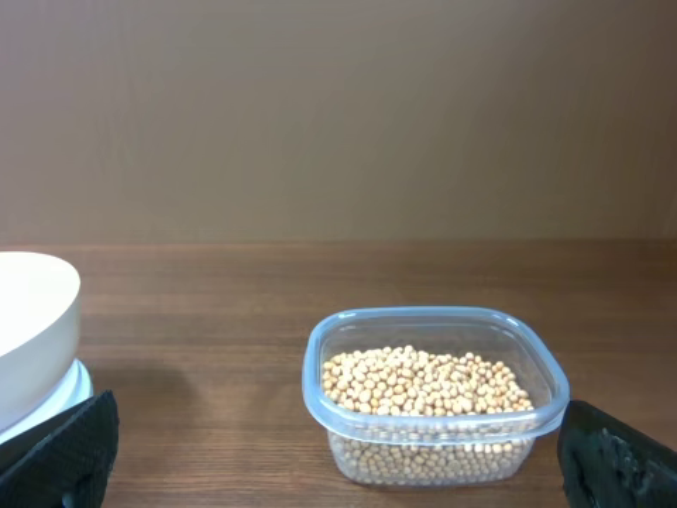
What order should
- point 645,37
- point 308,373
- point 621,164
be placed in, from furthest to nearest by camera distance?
point 621,164, point 645,37, point 308,373

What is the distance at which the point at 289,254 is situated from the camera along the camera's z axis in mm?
604

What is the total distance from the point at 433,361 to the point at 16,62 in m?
0.571

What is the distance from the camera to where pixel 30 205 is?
0.606 meters

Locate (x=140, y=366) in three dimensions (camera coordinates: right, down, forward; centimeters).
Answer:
(-17.2, 9.7, 39.6)

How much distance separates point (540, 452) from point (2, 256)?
0.429 metres

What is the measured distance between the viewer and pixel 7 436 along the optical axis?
27.2 cm

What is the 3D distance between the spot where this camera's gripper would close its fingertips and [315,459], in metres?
0.240

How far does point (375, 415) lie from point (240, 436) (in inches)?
5.01

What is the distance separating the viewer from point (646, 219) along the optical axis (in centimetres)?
65.0

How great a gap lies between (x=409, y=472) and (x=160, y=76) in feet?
1.649

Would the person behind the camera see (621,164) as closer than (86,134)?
No

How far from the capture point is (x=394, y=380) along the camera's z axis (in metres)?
0.301

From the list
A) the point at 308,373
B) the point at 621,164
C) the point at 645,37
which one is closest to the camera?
the point at 308,373

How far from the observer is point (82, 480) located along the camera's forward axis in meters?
0.082

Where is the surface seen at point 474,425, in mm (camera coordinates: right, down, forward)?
(73, 92, 244)

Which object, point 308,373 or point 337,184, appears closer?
point 308,373

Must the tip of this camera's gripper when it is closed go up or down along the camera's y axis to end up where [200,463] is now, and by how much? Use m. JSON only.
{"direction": "down", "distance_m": 0.106}

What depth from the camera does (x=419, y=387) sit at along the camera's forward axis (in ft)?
0.973

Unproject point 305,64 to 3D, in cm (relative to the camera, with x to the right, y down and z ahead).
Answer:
(-3.9, -22.5, 54.1)

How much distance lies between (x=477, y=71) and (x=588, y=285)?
0.945 feet

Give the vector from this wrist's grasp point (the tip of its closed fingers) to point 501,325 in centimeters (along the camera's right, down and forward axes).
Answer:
(12.0, 1.8, 24.1)

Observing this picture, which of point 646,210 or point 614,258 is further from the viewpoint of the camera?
point 646,210

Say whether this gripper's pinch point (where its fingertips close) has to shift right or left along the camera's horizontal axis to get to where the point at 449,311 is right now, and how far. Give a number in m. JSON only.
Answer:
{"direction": "right", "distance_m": 0.084}

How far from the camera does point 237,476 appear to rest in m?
0.298

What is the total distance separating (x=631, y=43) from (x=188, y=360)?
61.4 cm

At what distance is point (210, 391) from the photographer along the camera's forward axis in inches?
14.54
